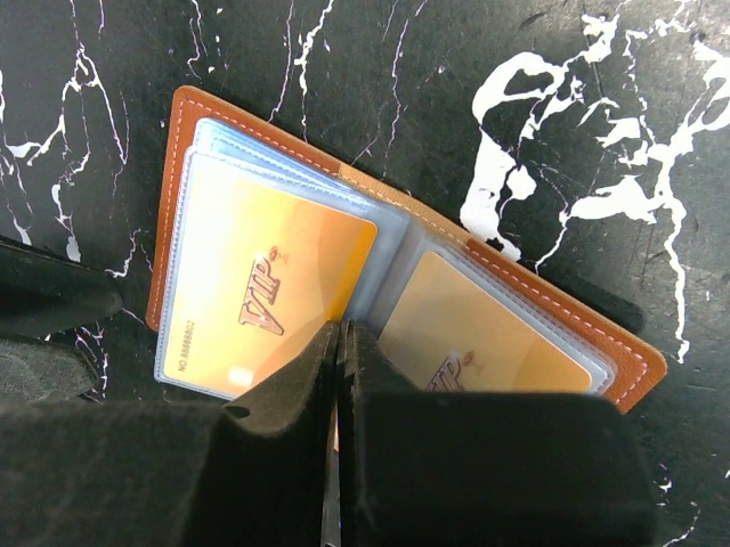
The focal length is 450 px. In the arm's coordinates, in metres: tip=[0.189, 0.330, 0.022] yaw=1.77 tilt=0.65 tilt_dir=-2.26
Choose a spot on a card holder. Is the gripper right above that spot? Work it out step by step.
Card holder: pixel (416, 247)
Going straight down, the gripper lands at: (350, 318)
Offset right in the picture ≈ 0.025 m
Offset up in the picture ≈ 0.033 m
Picture right, in the arm's axes = (cos(yaw), sin(yaw)) = (cos(1.77), sin(1.77)) = (-0.198, 0.980)
Picture up, in the arm's axes = (-sin(yaw), cos(yaw)) = (-0.980, -0.198)
Move = offset right × picture right + offset up × picture up = 0.025 × (-0.198, 0.980) + 0.033 × (-0.980, -0.198) = (-0.037, 0.018) m
New position = tip + move = (0.189, 0.330) + (-0.037, 0.018) = (0.152, 0.348) m
Length of the move = √((-0.037)² + 0.018²) = 0.041 m
Lined up (within 0.02 m)? 0.041 ≥ 0.02, so no
